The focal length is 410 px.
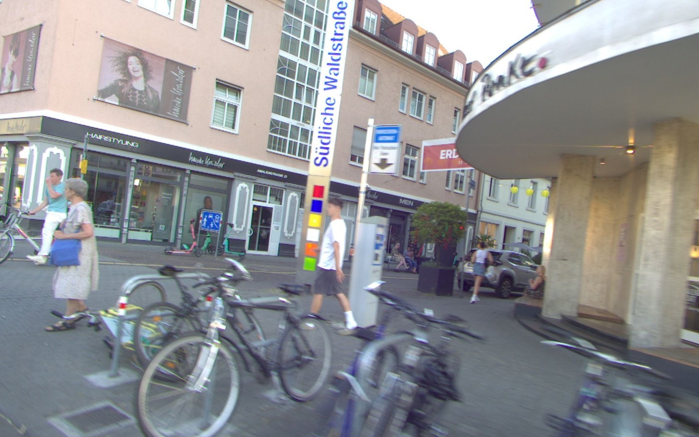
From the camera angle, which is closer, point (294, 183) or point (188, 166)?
point (188, 166)

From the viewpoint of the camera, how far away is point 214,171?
1675 cm

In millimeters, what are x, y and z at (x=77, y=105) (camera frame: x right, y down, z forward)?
(-9072, -3615, 14002)

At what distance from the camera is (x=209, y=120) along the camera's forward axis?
653 inches

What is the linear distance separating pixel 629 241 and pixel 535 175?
316cm

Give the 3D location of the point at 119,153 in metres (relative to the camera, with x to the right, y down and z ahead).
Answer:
(-8.14, -2.19, 14.74)

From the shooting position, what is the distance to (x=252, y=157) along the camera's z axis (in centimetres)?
1772

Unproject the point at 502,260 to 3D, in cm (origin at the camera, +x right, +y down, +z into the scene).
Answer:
(498, 132, 1311)

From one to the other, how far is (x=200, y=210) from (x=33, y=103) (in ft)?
20.4

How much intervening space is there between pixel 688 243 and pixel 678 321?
1.10 meters

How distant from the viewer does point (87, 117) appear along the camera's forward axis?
14170 mm

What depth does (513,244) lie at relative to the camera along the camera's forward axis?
30400 millimetres

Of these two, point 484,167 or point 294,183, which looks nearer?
point 484,167

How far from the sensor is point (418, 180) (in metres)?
23.8

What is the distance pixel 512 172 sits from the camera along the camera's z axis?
1117 cm

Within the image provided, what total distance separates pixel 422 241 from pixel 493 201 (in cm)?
1794

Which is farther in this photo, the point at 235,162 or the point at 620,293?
the point at 235,162

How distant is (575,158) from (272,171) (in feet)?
41.6

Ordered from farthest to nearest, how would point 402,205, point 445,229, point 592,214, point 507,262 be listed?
point 402,205
point 507,262
point 445,229
point 592,214

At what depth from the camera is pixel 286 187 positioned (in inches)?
736

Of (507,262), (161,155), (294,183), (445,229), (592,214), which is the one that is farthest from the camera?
(294,183)

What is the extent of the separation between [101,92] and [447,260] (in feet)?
67.9

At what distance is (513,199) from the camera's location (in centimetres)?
3048
